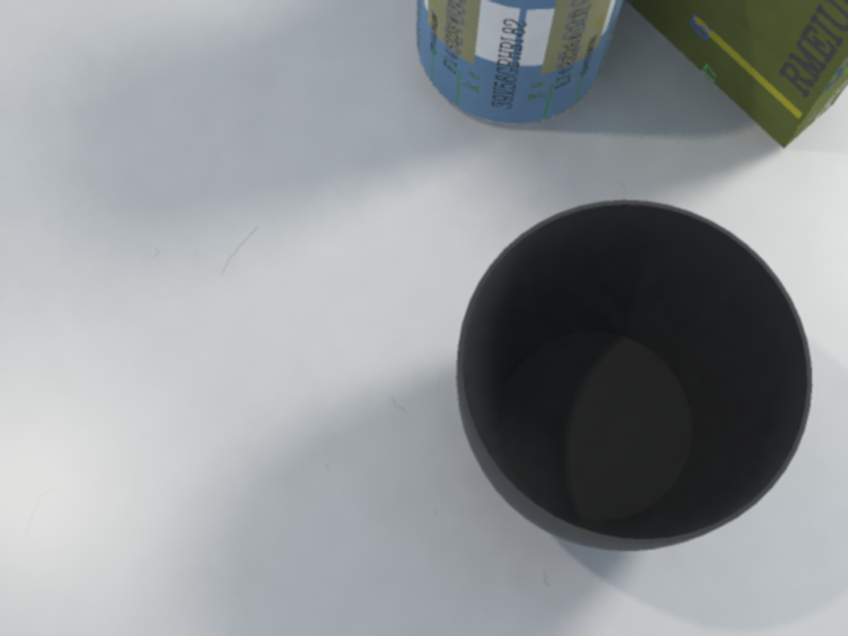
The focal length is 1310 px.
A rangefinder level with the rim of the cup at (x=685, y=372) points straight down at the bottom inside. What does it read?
7 centimeters

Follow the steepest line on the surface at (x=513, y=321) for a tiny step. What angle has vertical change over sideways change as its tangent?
73 degrees

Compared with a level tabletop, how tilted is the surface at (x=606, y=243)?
83 degrees

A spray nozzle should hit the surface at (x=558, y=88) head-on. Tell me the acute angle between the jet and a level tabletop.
0 degrees

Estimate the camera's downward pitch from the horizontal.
73 degrees

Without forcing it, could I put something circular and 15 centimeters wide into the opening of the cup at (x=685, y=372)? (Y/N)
N

